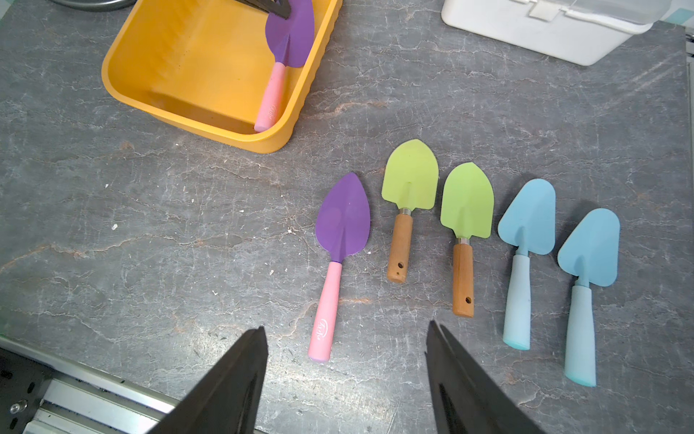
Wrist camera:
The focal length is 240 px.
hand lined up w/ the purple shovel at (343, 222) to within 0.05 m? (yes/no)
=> no
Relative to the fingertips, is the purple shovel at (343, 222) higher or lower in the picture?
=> higher
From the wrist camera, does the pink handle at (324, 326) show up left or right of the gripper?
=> left
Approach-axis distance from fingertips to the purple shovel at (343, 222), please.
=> 22.3 cm
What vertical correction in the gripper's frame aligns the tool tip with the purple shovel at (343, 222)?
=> 7.0 cm down
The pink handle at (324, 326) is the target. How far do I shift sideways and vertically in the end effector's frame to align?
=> 2.2 cm left, 14.3 cm down
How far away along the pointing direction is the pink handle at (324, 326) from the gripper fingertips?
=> 12.8 cm
